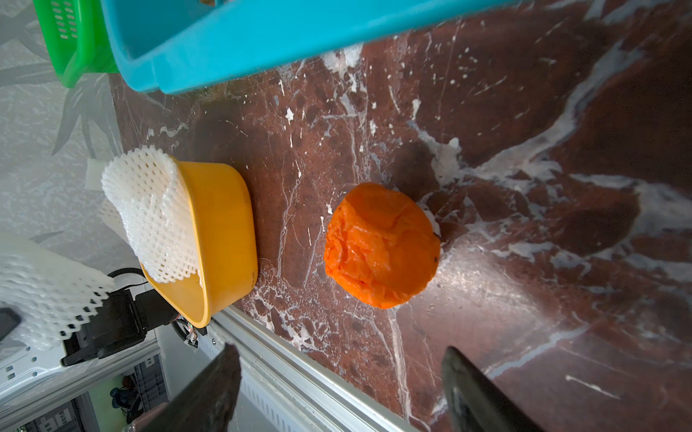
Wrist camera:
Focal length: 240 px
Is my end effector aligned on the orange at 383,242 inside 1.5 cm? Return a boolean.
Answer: false
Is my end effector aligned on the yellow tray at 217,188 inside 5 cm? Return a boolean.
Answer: false
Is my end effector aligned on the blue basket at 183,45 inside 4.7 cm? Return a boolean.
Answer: false
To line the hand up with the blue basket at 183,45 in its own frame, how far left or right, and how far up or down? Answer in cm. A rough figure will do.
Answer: 5 cm left, 10 cm up
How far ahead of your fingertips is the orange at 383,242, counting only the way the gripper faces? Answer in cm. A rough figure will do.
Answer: 3 cm
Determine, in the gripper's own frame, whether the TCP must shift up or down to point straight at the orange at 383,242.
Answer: up
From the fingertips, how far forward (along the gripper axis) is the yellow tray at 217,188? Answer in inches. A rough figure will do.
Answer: 6 in
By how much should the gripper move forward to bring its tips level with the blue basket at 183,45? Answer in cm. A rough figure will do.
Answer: 3 cm
